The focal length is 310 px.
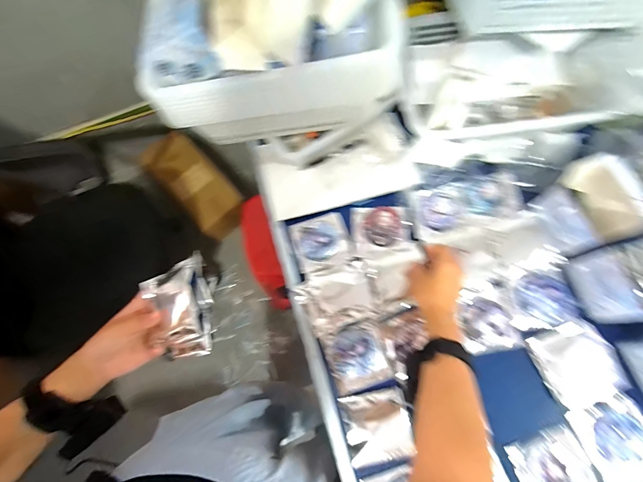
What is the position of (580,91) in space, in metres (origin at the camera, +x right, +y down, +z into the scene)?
(0.463, -0.268, 0.560)

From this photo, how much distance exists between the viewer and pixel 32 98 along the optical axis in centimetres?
113.2

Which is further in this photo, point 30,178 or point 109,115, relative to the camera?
point 30,178

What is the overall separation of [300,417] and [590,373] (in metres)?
0.81

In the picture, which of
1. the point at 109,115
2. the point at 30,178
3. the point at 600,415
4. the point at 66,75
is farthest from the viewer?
the point at 30,178

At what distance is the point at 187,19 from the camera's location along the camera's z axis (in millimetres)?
397

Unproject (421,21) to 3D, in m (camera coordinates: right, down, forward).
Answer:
(0.182, -0.400, 0.570)

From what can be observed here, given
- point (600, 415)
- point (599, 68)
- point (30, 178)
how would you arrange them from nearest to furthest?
1. point (600, 415)
2. point (599, 68)
3. point (30, 178)

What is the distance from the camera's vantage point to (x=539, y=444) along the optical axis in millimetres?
454

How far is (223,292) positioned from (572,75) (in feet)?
4.12

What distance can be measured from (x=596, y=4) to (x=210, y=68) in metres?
0.57

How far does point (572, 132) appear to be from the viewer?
0.55 meters

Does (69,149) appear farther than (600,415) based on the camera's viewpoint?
Yes

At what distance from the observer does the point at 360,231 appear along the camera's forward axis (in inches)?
22.75

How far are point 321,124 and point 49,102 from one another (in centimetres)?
128.2

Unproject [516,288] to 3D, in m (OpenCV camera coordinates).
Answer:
(0.326, 0.080, 0.525)

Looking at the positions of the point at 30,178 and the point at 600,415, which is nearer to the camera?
the point at 600,415

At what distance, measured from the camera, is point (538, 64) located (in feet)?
1.86

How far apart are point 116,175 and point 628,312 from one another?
5.922 feet

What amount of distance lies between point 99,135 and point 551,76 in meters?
1.53

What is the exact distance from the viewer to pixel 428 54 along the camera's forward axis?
0.59 meters

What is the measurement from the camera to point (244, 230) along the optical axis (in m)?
0.97

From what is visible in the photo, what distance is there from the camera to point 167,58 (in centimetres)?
41.2
